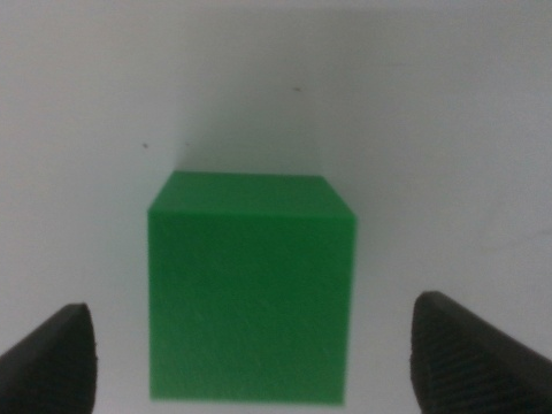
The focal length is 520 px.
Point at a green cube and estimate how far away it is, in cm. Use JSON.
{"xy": [252, 234], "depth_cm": 12.2}
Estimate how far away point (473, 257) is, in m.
0.174
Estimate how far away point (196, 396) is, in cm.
13.1
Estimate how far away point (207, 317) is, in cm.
12.8
